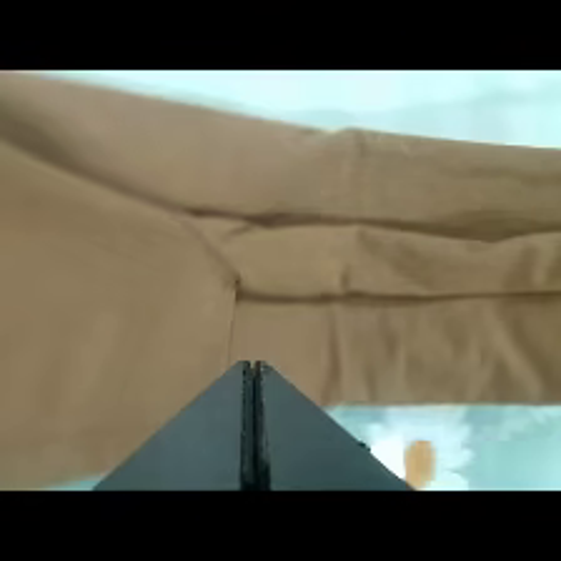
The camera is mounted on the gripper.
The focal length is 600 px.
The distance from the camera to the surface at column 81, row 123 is 29 centimeters.
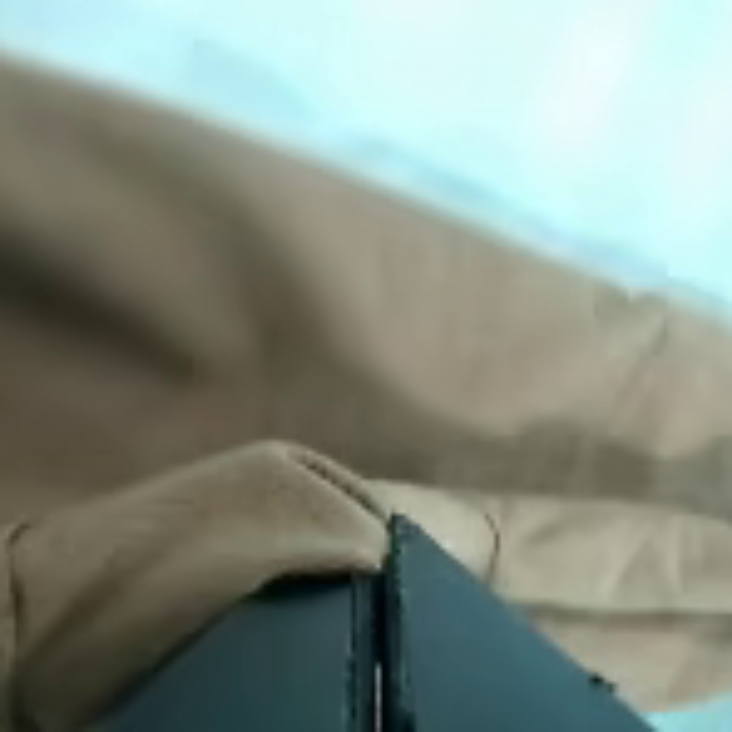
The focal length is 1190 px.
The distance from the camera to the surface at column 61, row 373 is 25 centimeters.
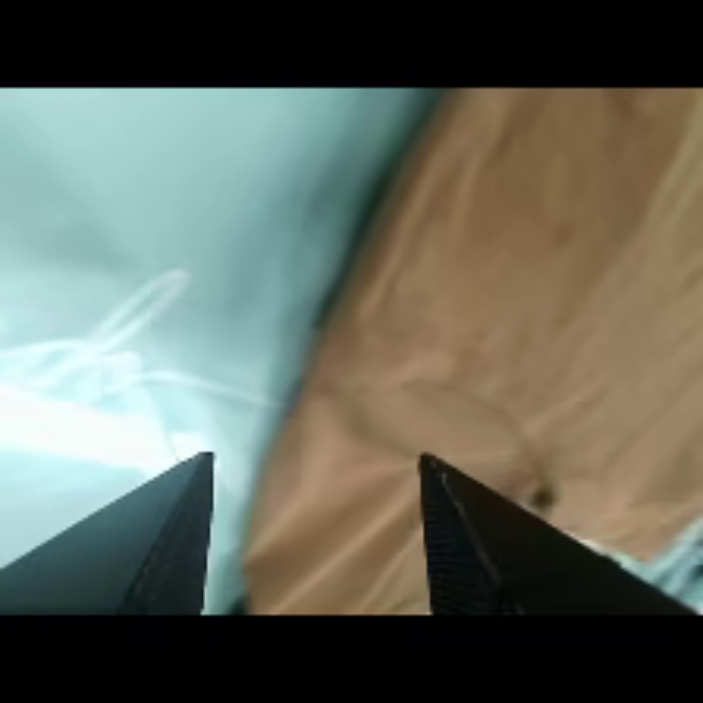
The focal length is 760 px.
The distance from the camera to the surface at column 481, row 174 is 23 centimeters.
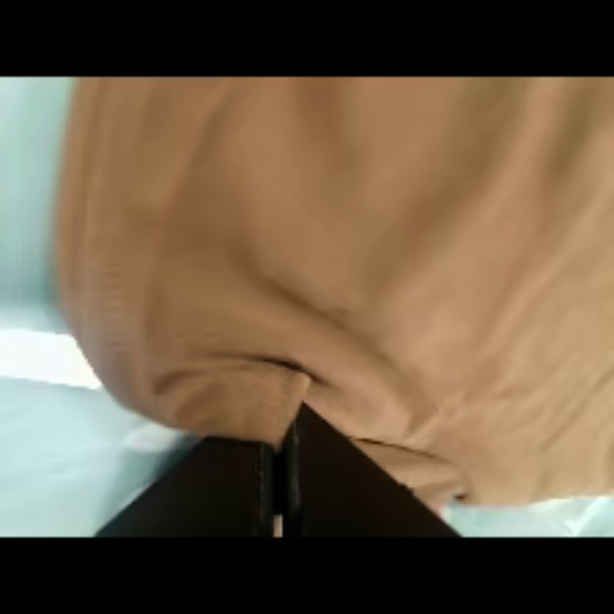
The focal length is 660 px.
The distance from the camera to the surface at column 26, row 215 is 13 centimeters.
